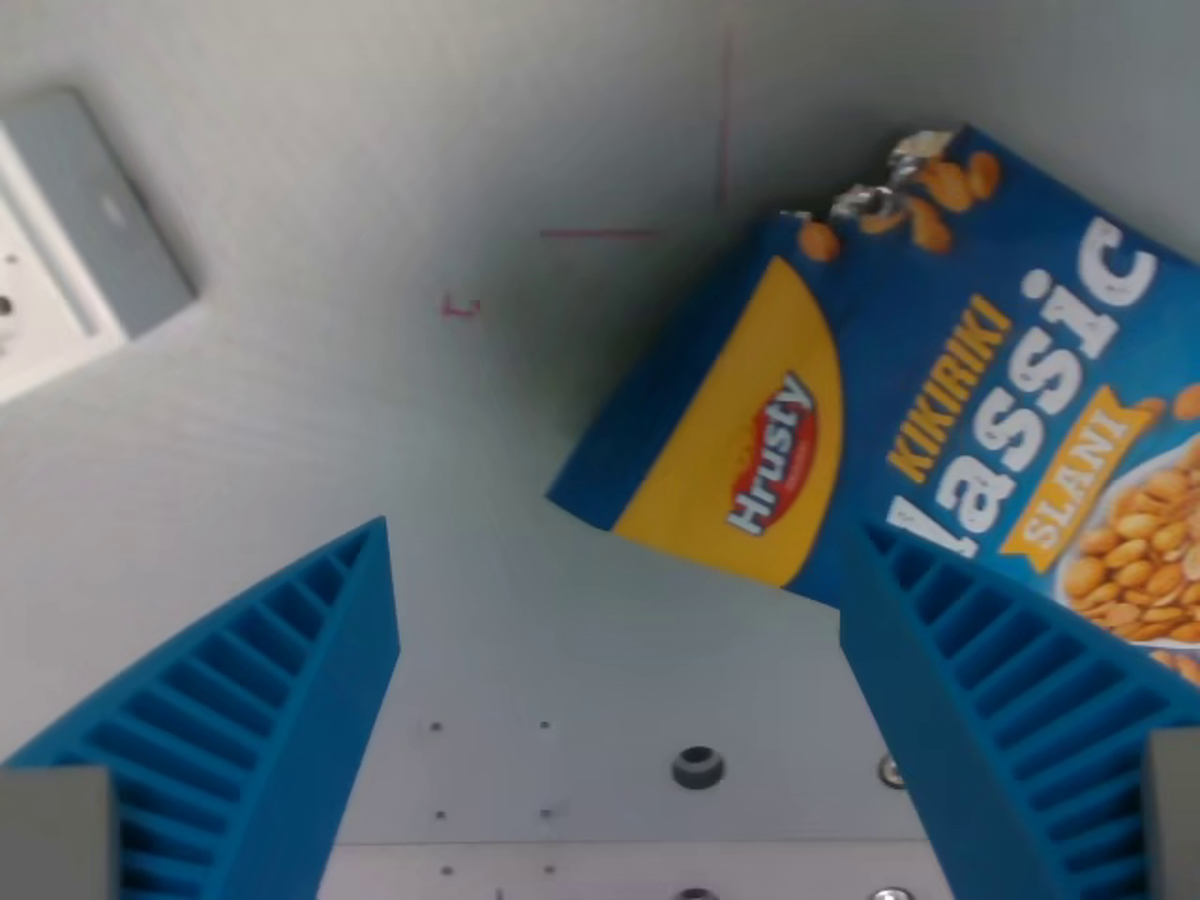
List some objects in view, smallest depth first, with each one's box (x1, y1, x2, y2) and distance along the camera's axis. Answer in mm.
white plastic box: [0, 90, 191, 403]; 276 mm
blue peanut snack bag: [549, 128, 1200, 682]; 296 mm

